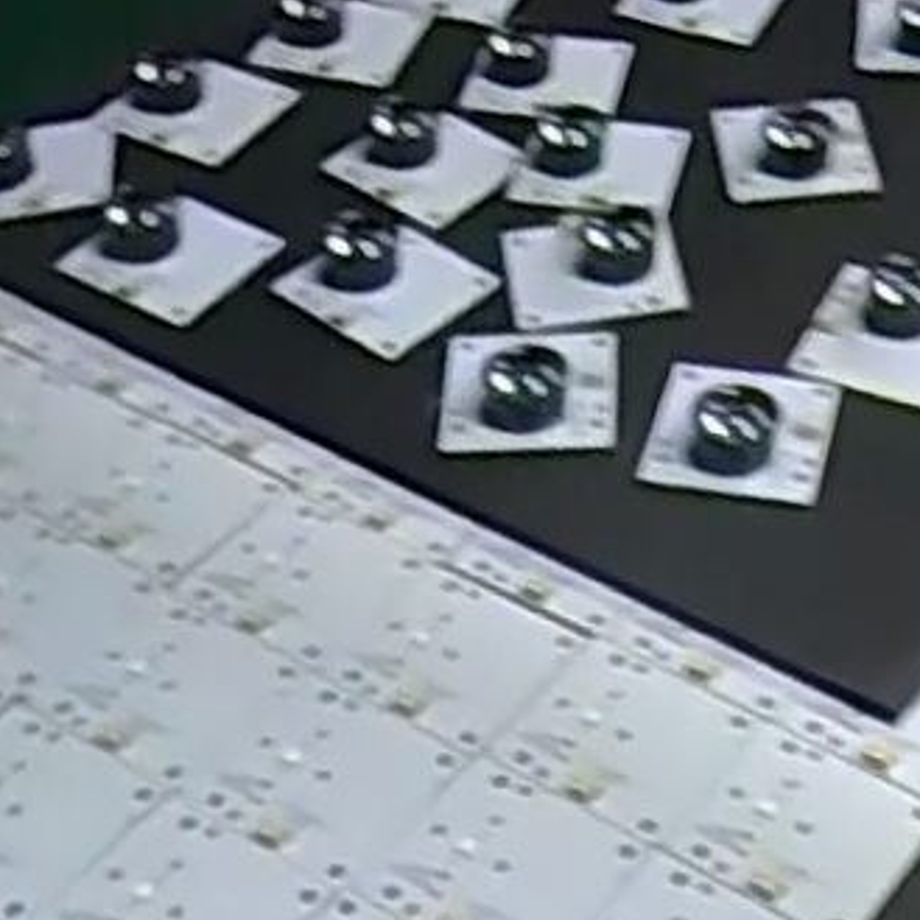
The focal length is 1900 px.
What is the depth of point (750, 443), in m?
0.485
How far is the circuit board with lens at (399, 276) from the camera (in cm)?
54.3
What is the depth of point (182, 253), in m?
0.548
